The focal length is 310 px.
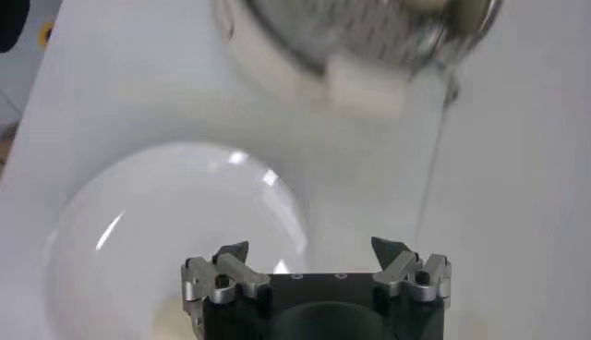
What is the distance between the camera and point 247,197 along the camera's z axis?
0.42 m

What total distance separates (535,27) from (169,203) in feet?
2.02

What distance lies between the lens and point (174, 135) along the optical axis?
0.40 meters

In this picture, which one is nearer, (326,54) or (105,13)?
(326,54)

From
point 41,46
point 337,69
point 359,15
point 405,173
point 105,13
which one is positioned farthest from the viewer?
point 41,46

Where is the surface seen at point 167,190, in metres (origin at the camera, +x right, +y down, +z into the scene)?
(-0.167, 0.019, 0.388)

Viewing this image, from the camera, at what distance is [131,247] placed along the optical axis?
376 mm

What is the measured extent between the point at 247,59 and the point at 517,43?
448mm

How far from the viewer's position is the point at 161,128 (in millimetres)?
391

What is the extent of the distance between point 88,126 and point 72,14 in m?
0.13

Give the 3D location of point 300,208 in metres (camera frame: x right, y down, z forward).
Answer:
(0.004, 0.049, 0.463)

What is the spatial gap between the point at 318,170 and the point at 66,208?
32.3 cm

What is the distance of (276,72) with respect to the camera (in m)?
0.35

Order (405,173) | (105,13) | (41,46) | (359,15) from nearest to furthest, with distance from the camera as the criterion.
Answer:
(359,15)
(105,13)
(405,173)
(41,46)

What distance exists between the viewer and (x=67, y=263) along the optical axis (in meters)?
0.34

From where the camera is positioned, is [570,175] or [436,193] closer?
[570,175]

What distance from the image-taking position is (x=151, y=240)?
38.5cm

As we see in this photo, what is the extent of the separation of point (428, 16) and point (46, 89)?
1.496 feet

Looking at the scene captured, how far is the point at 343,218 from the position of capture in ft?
1.61

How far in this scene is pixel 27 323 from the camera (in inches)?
13.48

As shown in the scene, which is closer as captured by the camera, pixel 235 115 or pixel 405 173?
pixel 235 115

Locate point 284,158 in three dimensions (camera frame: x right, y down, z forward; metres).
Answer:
(-0.019, -0.026, 0.453)

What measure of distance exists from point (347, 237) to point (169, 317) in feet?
0.92
